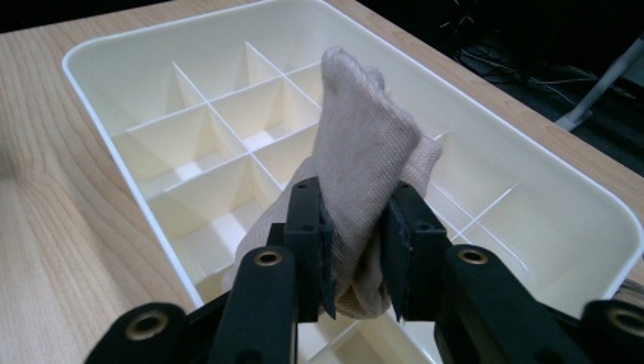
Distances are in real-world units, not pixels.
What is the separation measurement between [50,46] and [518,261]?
465mm

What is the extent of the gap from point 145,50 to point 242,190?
4.83 inches

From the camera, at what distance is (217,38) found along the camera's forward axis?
0.260 meters

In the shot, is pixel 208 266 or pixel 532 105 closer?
pixel 208 266

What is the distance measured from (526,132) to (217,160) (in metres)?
0.290

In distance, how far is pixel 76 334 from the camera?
176mm

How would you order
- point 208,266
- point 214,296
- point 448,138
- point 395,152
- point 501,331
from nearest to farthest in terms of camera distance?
point 501,331 → point 395,152 → point 214,296 → point 208,266 → point 448,138

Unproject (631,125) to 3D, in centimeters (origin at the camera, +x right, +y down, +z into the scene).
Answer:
(132.0, -24.2, 140.0)

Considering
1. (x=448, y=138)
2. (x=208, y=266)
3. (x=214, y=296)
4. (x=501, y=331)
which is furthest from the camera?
(x=448, y=138)

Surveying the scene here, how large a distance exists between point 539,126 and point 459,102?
0.553 feet

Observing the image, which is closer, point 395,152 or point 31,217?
point 395,152

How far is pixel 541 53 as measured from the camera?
1.362 metres

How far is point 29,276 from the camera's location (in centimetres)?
19.2

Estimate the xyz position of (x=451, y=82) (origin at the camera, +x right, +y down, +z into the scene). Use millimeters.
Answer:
(141, -107, 355)

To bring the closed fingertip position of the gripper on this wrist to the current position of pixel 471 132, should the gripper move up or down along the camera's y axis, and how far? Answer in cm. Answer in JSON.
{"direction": "up", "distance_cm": 3.9}

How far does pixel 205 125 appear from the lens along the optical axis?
237 mm

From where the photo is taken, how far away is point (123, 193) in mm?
233

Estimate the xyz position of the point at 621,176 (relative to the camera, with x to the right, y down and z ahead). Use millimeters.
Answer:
(270, -5, 295)

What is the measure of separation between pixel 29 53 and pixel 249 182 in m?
0.288

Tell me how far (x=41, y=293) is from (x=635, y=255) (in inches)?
12.10

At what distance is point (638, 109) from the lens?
147.1 cm

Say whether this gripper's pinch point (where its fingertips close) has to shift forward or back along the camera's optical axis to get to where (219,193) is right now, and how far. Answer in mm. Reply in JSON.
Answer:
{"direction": "forward", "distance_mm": 96}

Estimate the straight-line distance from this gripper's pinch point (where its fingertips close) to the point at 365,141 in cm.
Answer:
3.2

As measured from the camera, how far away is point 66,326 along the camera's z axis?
178 mm

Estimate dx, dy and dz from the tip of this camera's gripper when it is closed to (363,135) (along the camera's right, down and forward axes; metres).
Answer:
(0.002, -0.019, -0.026)

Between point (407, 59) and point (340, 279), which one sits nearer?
point (340, 279)

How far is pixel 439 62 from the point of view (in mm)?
375
